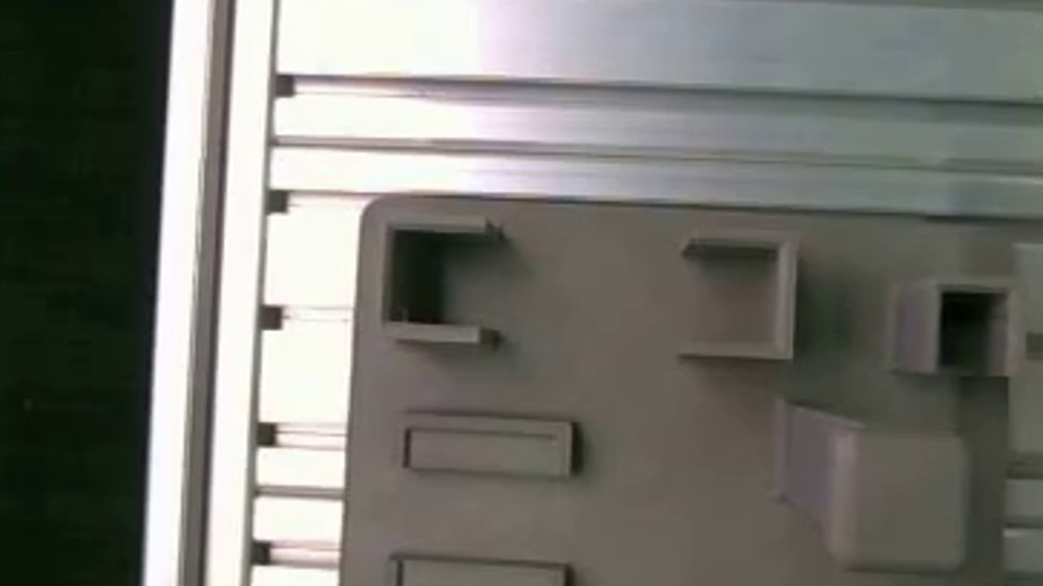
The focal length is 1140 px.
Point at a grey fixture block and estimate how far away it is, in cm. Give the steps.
Pixel: (880, 492)
Edges: (872, 426), (872, 570)
Span in the image = 570 − 426 = 144 px
Real span ≈ 3.0 cm
Depth = focal length × real span ÷ span in the image = 1140 × 3.0 ÷ 144 = 23.8 cm
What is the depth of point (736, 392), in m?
0.374
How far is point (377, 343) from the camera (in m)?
0.379
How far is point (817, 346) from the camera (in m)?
0.375
